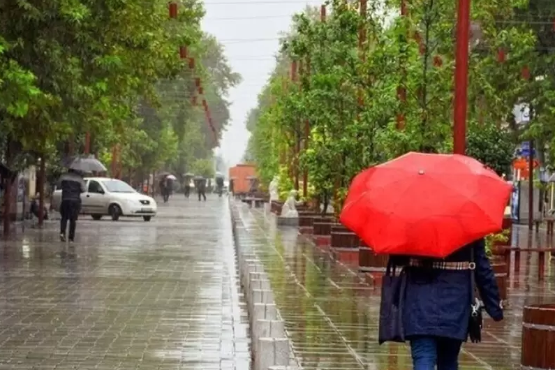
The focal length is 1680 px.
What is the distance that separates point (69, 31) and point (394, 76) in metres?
9.25

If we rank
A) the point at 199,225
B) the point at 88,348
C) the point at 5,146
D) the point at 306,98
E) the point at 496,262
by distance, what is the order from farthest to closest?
the point at 199,225 → the point at 5,146 → the point at 306,98 → the point at 496,262 → the point at 88,348

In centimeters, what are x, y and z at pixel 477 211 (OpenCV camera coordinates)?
(121, 16, 1019)

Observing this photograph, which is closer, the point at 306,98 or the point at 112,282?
the point at 112,282

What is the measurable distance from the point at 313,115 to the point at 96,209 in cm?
2746

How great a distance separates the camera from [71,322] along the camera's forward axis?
1786 cm

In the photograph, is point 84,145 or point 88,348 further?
point 84,145

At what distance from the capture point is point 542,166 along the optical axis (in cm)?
6563

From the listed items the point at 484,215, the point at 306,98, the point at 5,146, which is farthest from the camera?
the point at 5,146

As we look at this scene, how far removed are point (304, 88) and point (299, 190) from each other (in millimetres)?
21943

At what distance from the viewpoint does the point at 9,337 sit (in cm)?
1612

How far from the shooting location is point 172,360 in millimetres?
14359

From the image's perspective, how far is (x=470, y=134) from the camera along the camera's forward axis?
3268 cm

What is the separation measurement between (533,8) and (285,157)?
28.2 meters

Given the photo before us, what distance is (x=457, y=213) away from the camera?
1014 cm

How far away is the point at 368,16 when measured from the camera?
31161 mm

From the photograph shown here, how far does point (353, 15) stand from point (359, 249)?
181 inches

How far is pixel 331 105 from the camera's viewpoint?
35.0 meters

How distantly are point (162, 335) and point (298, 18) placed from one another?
854 inches

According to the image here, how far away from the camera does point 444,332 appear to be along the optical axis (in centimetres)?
1004

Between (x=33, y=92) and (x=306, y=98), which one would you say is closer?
(x=33, y=92)

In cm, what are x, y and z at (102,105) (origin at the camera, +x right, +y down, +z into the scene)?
(-449, -203, 4292)

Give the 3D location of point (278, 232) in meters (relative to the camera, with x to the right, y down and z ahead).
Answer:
(0.04, 1.39, 48.77)
